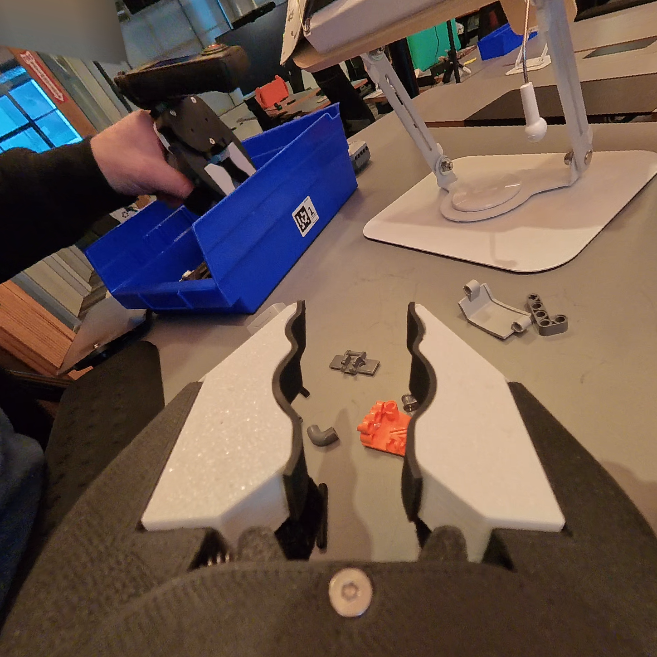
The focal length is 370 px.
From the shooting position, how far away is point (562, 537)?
5.6 cm

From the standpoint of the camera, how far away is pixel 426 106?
0.685 m

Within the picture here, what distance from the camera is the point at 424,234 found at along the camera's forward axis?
13.44 inches

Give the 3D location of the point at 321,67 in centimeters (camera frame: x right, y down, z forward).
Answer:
(-0.4, -22.5, 32.7)

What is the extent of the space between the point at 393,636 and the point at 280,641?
0.046ft

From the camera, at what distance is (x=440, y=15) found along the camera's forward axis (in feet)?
0.742

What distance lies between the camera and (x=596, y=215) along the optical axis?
0.254m

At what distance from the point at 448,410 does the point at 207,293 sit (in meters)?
0.309

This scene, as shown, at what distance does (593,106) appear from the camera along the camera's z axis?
39.1 cm

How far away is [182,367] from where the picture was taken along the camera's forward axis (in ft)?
1.188

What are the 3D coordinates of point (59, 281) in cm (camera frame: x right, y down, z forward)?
(-295.2, -50.2, 430.9)

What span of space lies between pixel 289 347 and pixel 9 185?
1.495ft

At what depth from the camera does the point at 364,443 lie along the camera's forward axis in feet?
0.662

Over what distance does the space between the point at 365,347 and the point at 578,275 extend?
0.148 meters

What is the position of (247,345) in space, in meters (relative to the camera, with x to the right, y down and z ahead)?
(-0.023, 0.005, 0.107)

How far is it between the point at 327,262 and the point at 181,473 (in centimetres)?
33.8

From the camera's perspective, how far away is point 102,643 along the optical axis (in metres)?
0.046
